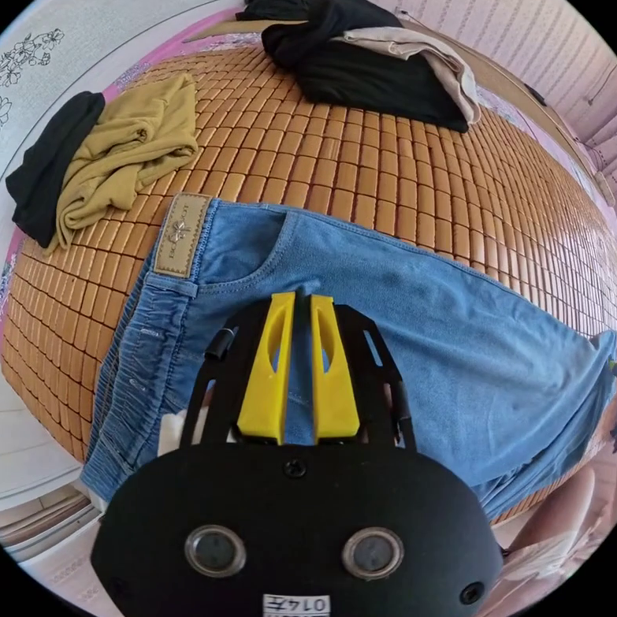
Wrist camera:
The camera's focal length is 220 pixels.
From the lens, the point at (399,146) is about twenty-four centimetres away.
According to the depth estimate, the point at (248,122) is twenty-three centimetres from the camera.
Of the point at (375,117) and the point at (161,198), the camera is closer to the point at (161,198).
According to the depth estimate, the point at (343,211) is twenty-two centimetres from the camera.
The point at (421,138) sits twenty-four centimetres from the camera.
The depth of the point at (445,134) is twenty-five centimetres.
